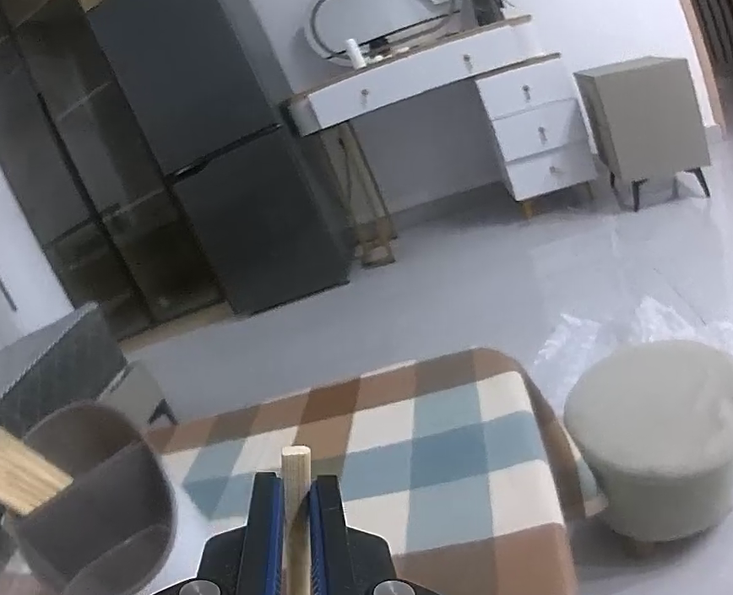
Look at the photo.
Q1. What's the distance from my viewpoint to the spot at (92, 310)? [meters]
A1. approx. 1.171 m

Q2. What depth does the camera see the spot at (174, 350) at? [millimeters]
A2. approx. 2014 mm

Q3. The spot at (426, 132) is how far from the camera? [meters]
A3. approx. 2.244 m

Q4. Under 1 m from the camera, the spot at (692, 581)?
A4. yes

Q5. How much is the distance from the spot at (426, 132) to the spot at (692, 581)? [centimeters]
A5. approx. 206.0 cm

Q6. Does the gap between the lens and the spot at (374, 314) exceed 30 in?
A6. yes

